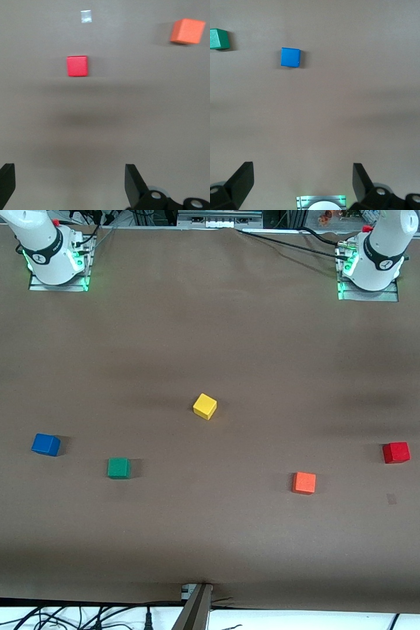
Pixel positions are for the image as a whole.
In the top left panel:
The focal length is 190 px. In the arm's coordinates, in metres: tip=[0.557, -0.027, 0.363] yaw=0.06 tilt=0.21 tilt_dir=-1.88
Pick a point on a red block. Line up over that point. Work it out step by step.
Red block: pixel (77, 66)
Spot straight below the gripper: (88, 83)
Gap right in the image ≈ -0.025 m
Gap up in the image ≈ 0.052 m
Image right, in the arm's axes = (cos(yaw), sin(yaw)) = (cos(0.06), sin(0.06)) = (0.998, 0.060)
Image up, in the arm's axes = (-sin(yaw), cos(yaw)) = (-0.060, 0.998)
Move = gap right × image right + gap up × image up = -0.025 × (0.998, 0.060) + 0.052 × (-0.060, 0.998) = (-0.028, 0.050) m
Target = tip + move = (0.557, -0.027) + (-0.028, 0.050) = (0.529, 0.023) m
Distance to move = √((-0.028)² + 0.050²) = 0.057 m
Lined up already (within 0.02 m)? 0.057 ≥ 0.02, so no
